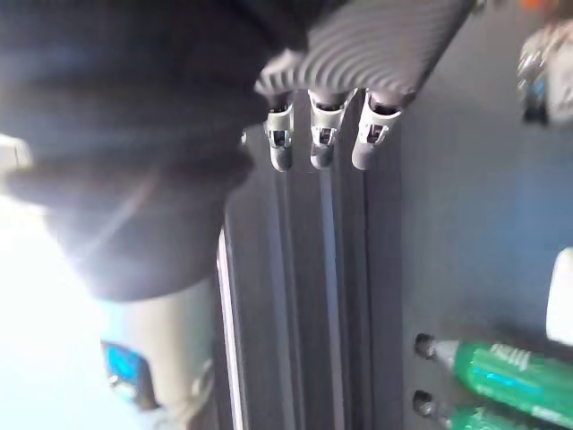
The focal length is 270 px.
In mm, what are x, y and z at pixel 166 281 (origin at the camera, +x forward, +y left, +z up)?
(63, 26, -13)

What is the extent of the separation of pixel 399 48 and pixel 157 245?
0.075 m

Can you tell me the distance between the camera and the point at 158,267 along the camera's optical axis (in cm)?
6.1

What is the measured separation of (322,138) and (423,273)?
0.329m

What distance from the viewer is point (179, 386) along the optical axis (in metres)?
0.072

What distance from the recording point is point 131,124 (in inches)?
1.79

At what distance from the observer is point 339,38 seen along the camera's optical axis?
0.064m

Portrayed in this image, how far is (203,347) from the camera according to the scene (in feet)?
0.243

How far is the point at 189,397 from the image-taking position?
0.075 meters

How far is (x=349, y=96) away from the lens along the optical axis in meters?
0.128

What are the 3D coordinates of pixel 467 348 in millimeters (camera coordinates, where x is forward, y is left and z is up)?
(288, -201, -130)

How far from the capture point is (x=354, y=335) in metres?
0.478

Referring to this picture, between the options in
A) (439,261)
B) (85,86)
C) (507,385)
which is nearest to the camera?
(85,86)

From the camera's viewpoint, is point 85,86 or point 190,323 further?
point 190,323

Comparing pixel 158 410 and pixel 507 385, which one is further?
pixel 507 385

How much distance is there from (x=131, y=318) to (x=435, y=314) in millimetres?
434

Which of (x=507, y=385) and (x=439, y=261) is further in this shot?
(x=439, y=261)

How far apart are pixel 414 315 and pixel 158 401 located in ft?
1.422

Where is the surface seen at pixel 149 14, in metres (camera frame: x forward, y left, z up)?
(0.038, 0.018, 0.030)

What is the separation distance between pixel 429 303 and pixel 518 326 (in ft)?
0.346

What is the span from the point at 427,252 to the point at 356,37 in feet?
1.296

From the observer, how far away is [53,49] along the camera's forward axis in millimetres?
37

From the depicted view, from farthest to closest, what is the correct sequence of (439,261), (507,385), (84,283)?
(439,261) → (507,385) → (84,283)
